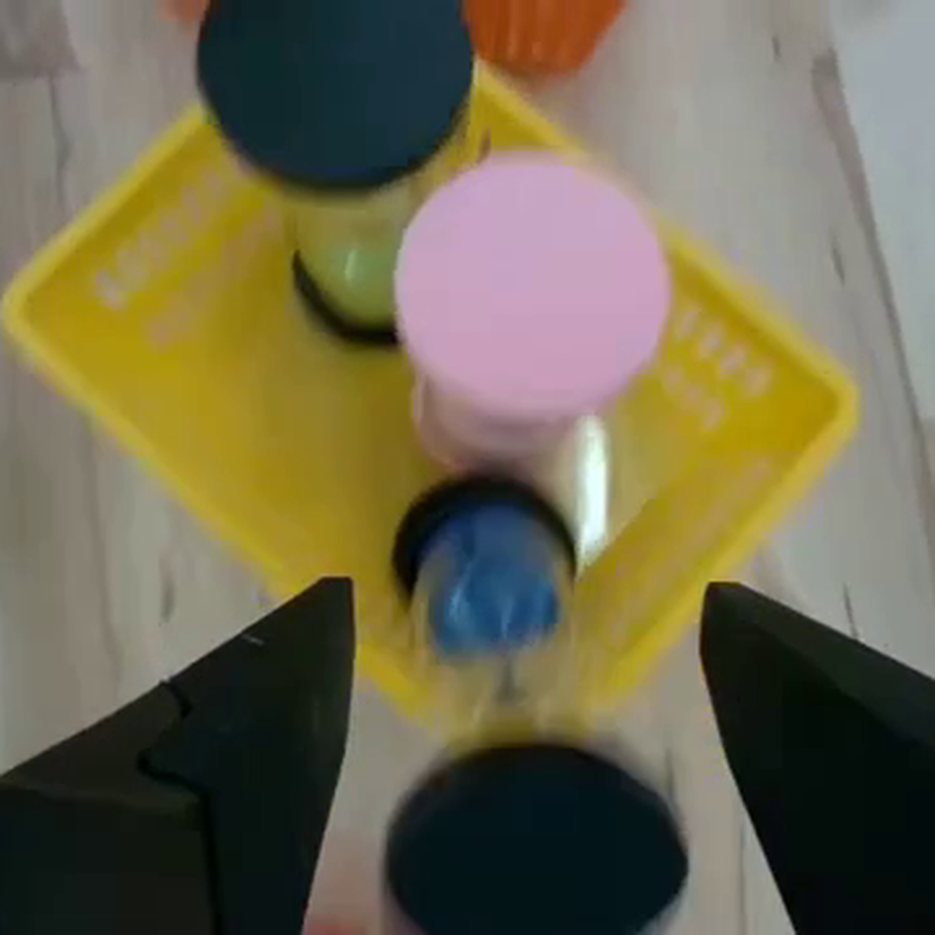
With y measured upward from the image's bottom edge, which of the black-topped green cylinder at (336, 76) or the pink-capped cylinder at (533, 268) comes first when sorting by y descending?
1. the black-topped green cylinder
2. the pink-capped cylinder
1
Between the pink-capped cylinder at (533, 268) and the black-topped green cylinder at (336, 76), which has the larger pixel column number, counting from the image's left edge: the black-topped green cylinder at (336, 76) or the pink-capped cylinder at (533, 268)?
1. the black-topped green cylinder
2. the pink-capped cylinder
2
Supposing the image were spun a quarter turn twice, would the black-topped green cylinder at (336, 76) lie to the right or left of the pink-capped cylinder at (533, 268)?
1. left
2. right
2
